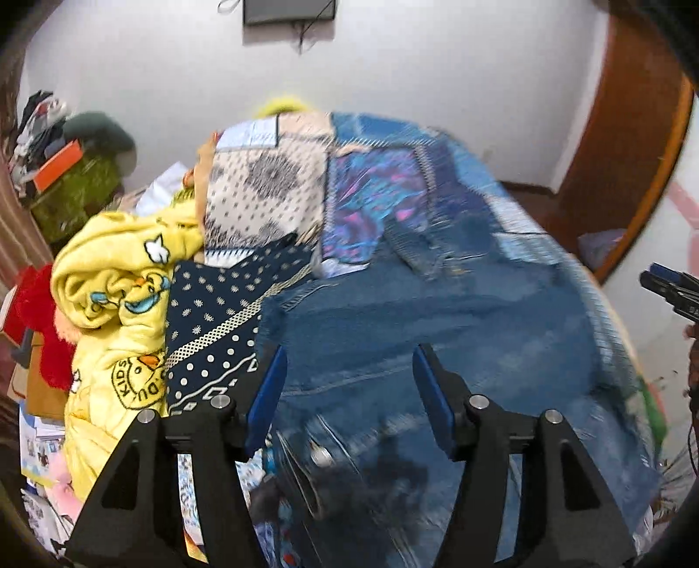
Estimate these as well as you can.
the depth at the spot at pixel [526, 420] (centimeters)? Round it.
around 6 cm
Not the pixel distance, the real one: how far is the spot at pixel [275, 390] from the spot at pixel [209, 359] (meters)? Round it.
around 0.22 m
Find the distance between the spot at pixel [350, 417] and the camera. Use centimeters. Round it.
around 23 cm
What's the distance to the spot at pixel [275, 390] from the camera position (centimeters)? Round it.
around 10 cm
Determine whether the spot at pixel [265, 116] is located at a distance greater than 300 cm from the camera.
no
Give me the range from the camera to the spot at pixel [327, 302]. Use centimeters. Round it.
around 30 cm
